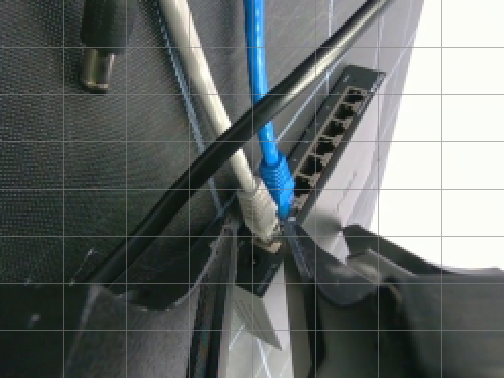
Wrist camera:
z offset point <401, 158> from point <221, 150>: 50.9 cm
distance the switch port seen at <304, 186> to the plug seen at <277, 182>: 3.5 cm
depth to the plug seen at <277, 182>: 14.7 cm
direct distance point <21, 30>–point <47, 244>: 4.4 cm
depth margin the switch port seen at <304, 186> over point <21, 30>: 11.7 cm
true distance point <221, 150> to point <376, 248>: 19.7 cm
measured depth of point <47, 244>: 8.1 cm
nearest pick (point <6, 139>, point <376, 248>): Point <6, 139>
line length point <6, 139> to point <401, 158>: 61.3 cm
